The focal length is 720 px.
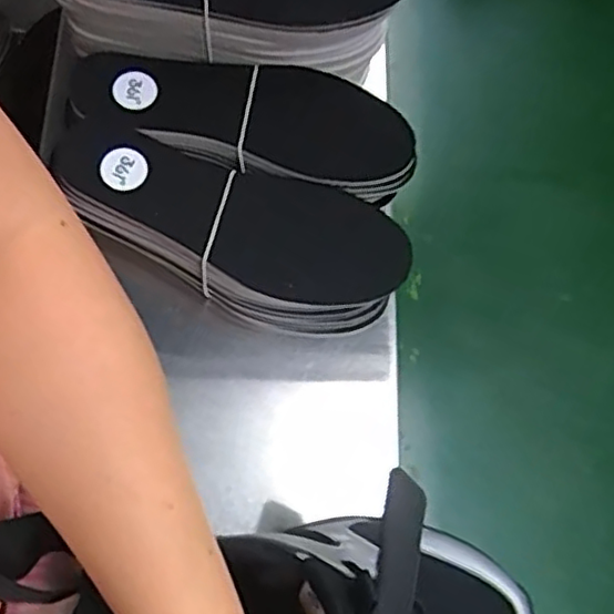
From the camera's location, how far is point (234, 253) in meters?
0.41

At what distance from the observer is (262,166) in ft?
1.42

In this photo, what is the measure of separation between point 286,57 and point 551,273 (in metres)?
0.23

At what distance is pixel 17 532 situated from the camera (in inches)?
11.86

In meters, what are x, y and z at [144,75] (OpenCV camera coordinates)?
(-0.101, -0.143, 0.434)

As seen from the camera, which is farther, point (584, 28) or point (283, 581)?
point (584, 28)

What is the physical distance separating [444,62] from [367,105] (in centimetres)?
23.2

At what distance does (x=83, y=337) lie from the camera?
0.24 meters

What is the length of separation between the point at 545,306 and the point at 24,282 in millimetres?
380

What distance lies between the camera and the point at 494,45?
0.64 meters

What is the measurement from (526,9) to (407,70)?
10.5 cm

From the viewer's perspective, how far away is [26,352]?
0.787 ft

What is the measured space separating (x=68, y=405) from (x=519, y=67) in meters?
0.53

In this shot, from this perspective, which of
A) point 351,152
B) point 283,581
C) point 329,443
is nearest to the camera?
point 283,581

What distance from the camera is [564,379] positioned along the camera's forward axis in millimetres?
507

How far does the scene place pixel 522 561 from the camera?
45.2 centimetres

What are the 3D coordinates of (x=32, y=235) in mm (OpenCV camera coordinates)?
(-95, -25, 238)

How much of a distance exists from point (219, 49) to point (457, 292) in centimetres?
22.5

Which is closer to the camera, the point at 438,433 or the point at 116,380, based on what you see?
the point at 116,380

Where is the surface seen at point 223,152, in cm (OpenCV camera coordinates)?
(-5.2, -9.4, 43.3)

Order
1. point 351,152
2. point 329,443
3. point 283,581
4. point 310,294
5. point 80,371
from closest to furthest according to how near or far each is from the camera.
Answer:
point 80,371 → point 283,581 → point 310,294 → point 351,152 → point 329,443

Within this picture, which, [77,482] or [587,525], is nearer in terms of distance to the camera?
[77,482]

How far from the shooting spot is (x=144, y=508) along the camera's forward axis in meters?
0.25
